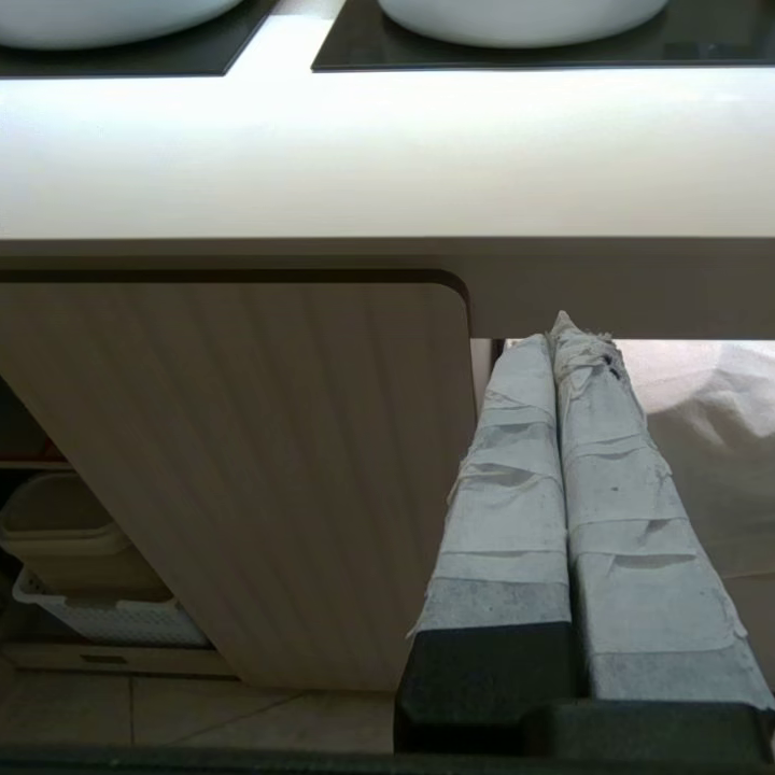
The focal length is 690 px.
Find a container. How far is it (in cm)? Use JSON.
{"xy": [59, 531], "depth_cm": 90.3}
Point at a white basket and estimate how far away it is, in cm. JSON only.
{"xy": [127, 622], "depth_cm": 102.4}
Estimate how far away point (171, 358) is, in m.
0.537
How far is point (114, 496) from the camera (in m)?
0.705
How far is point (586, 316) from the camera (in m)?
0.483
